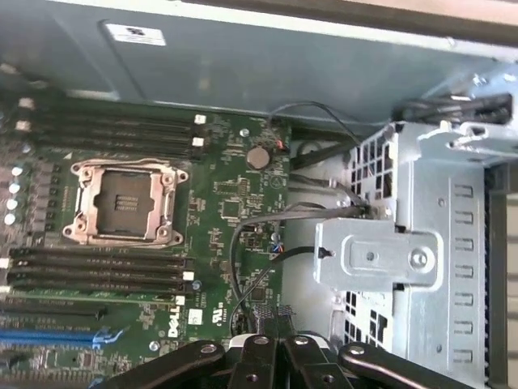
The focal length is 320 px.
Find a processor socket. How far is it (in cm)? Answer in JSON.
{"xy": [125, 196], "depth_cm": 27.9}
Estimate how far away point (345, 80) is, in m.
0.223
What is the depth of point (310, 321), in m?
0.303
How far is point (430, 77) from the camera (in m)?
0.206
